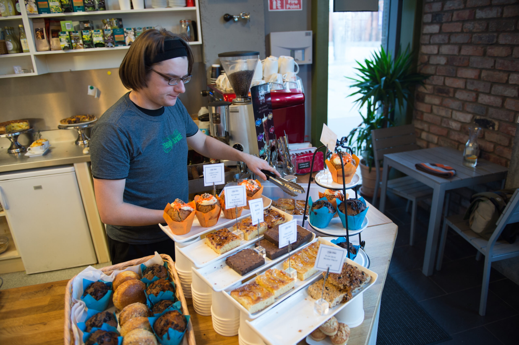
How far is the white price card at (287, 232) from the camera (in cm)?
108.8
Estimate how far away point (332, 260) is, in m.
0.977
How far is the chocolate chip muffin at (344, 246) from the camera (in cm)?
129.9
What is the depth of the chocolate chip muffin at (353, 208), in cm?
132.2
